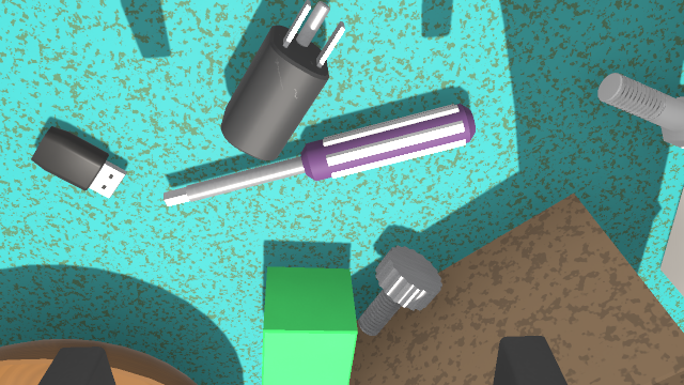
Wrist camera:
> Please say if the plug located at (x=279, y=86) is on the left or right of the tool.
left
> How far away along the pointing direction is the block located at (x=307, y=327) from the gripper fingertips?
83 mm
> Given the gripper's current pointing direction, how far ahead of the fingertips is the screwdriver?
100 mm
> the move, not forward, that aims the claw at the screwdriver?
13 mm to the right, then 12 mm up
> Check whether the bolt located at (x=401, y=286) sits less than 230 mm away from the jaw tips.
yep
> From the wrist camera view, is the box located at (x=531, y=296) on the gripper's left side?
nope
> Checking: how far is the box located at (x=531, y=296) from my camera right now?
218 mm
